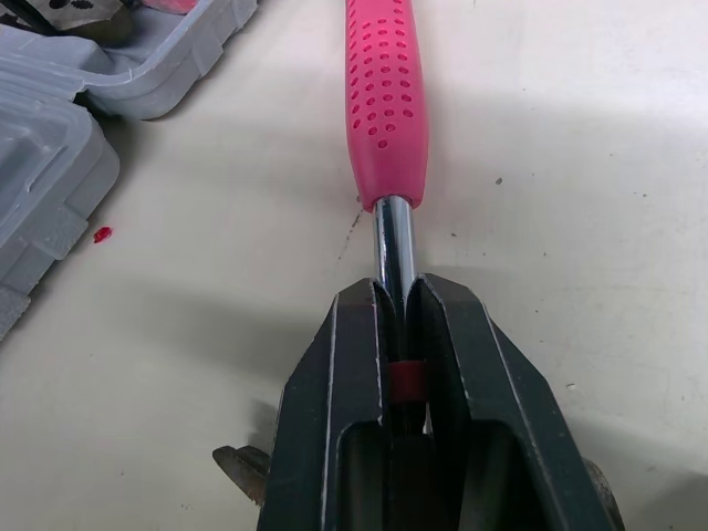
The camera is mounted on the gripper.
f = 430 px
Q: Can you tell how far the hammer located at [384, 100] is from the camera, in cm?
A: 10.9 cm
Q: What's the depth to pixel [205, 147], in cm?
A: 13.6 cm
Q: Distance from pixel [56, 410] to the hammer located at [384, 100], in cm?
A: 11.2 cm
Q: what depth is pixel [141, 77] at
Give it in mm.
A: 131 mm
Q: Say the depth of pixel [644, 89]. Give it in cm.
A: 12.5 cm
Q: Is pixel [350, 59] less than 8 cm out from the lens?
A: no
